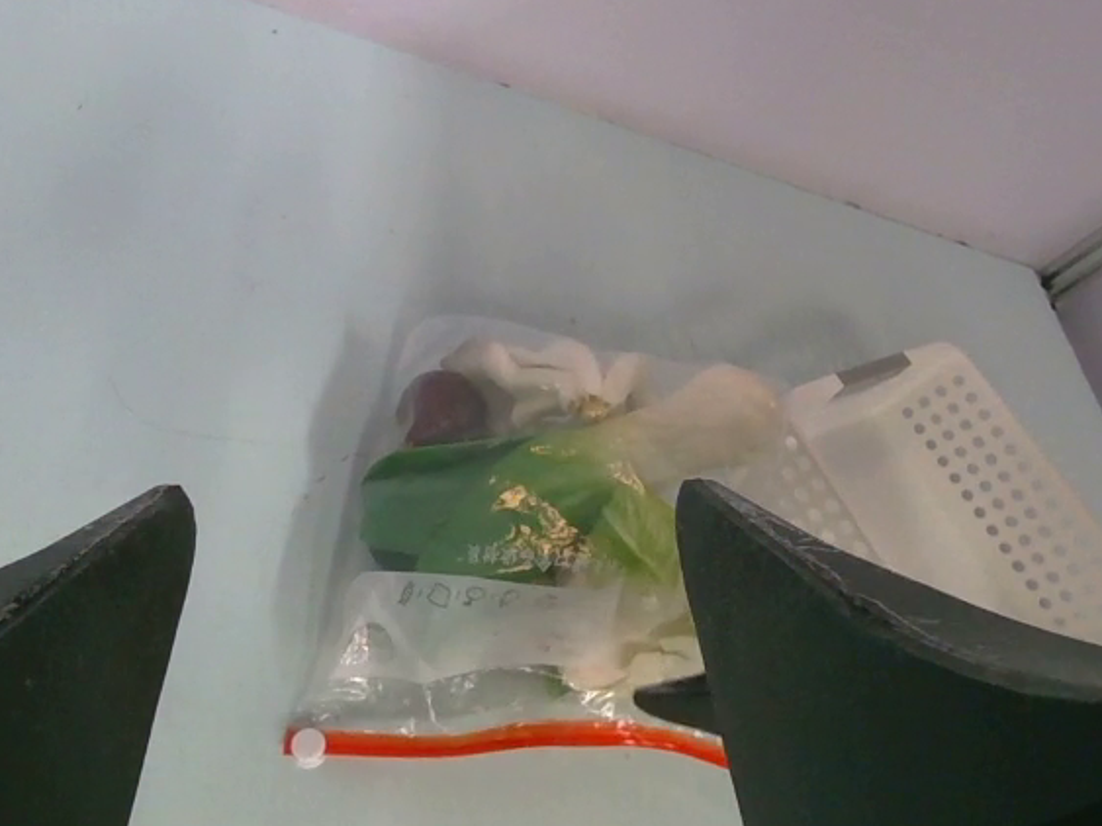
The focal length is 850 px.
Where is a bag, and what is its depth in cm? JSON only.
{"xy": [511, 617], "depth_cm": 40.2}
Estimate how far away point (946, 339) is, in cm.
76.8
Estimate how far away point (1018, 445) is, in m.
0.570
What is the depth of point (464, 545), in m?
0.407
